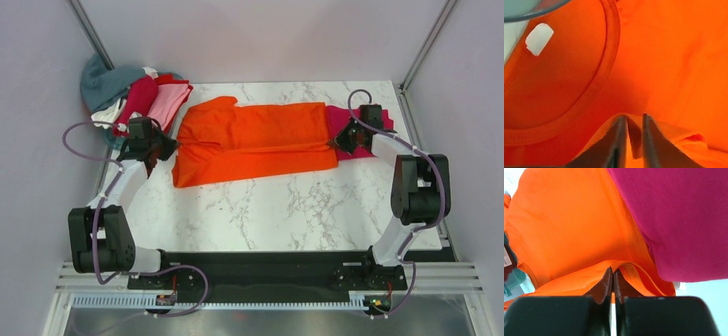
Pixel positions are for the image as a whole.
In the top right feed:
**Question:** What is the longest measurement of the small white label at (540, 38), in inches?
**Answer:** 1.1

